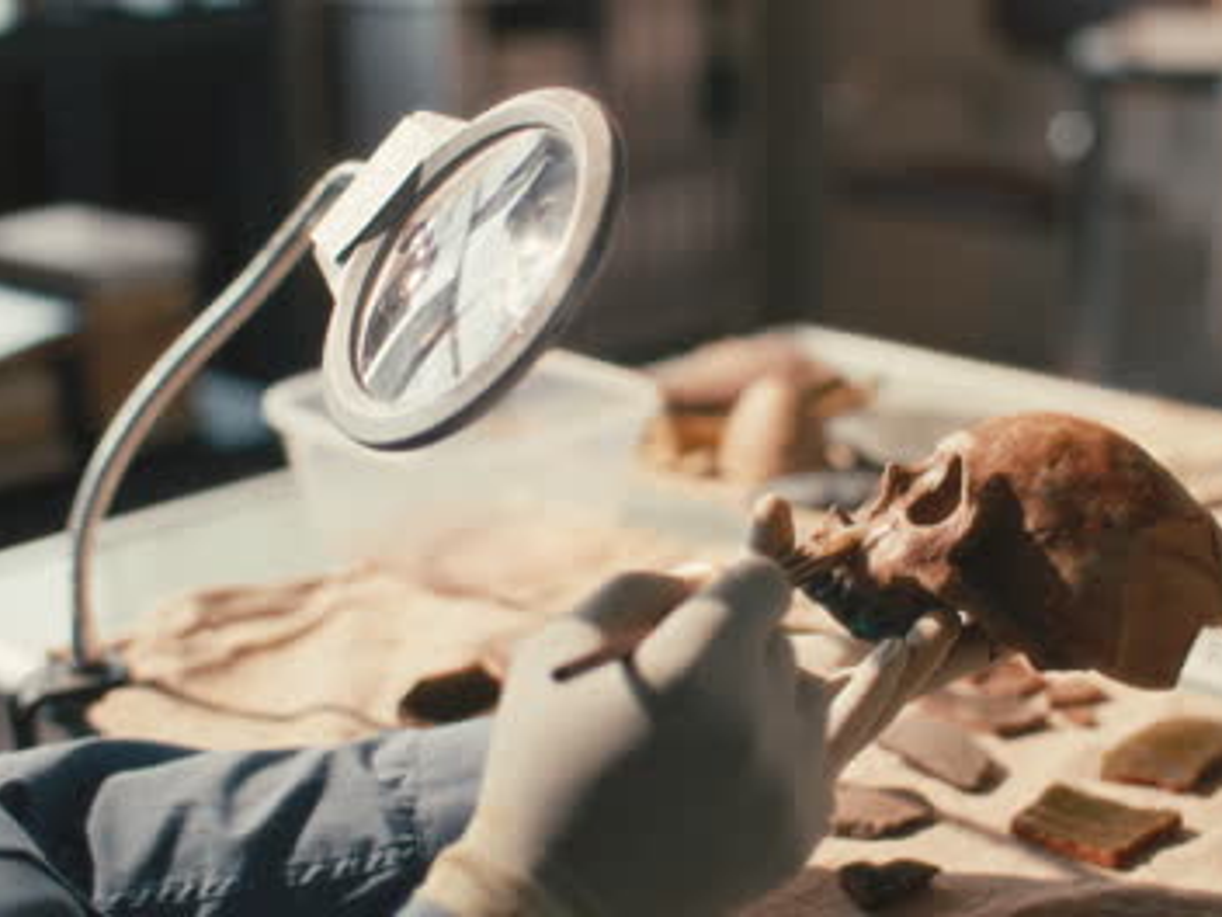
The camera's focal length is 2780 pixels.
### Does the magnifying lamp measure wider than 230 millimetres across?
A. Yes
B. No
B

### How long is the magnifying glass lens please?
A. 118 millimetres
B. 59 millimetres
C. 465 millimetres
D. 234 millimetres
A

### What is the true length of the magnifying lamp, not its size in pixels?
A. 477 millimetres
B. 310 millimetres
B

### which one is more distant the flat stone fragment located at column 1185, row 752 or the magnifying lamp
A. the flat stone fragment
B. the magnifying lamp
A

